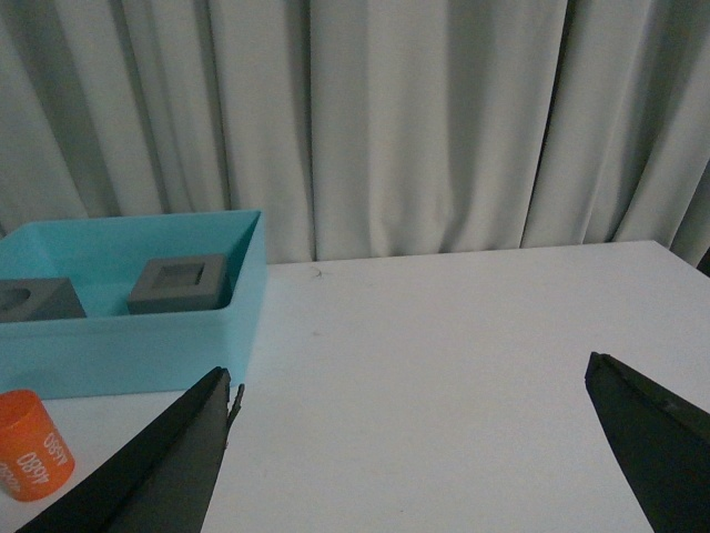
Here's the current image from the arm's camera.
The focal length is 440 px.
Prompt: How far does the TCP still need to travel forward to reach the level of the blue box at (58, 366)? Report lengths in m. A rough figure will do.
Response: 0.24 m forward.

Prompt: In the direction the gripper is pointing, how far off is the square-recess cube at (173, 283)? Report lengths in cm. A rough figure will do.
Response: Roughly 33 cm ahead of the tips.

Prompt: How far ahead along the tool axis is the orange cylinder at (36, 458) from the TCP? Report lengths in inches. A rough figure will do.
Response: Close to 6 in.

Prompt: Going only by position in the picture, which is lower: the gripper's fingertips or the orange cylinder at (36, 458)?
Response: The orange cylinder at (36, 458) is lower in the picture.

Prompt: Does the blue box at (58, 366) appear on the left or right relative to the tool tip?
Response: Left.

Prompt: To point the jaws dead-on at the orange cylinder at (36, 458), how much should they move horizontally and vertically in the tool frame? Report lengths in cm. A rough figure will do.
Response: The in-plane displacement from the gripper axis to the orange cylinder at (36, 458) amounts to 26 cm left and 23 cm down.

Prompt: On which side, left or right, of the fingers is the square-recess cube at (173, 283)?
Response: Easy: left.

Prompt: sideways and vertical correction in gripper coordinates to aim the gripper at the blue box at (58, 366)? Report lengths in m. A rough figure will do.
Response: Aligning the claw with the blue box at (58, 366) in the gripper's own frame takes 0.29 m left and 0.22 m down.

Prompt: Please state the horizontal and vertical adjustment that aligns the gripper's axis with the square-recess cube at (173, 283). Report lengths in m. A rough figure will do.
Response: The in-plane displacement from the gripper axis to the square-recess cube at (173, 283) amounts to 0.21 m left and 0.18 m down.

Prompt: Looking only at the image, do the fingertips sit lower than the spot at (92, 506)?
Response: No.

